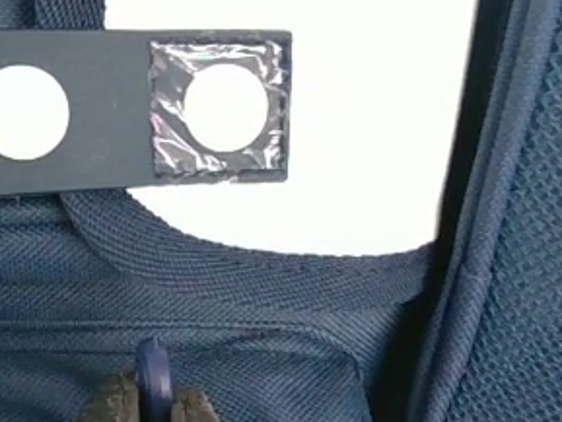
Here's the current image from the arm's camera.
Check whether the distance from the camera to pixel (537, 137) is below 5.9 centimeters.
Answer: no
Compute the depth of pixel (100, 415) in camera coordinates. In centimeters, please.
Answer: 11.8
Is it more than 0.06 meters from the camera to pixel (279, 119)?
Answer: yes
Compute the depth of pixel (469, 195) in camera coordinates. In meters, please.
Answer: 0.149
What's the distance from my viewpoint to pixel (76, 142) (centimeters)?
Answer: 13.2
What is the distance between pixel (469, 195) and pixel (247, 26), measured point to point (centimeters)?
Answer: 4.7
